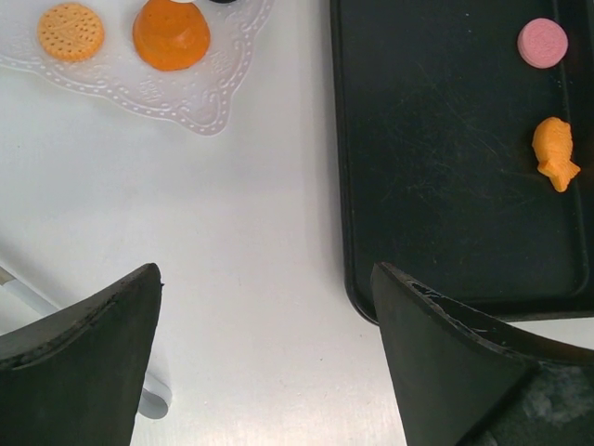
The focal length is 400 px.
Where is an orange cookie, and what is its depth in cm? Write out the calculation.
Position in the image: (71, 32)
Endpoints: (37, 32), (104, 32)
Size in pixels = 104 - 37 = 67 px
Physical size ~ 5.0 cm
Distance from the camera = focal length * physical size / size in pixels = 400 * 5.0 / 67 = 29.9 cm
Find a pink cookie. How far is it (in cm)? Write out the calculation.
Position in the image: (543, 44)
Endpoints: (525, 26), (560, 60)
Size in pixels = sqrt((560 - 525)**2 + (60 - 26)**2) = 49 px
Physical size ~ 4.5 cm
Distance from the camera = focal length * physical size / size in pixels = 400 * 4.5 / 49 = 36.7 cm
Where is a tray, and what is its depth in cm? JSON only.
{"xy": [456, 214], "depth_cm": 34.3}
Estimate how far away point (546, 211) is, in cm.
35.2
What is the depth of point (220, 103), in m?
0.316
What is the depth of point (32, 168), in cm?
30.9
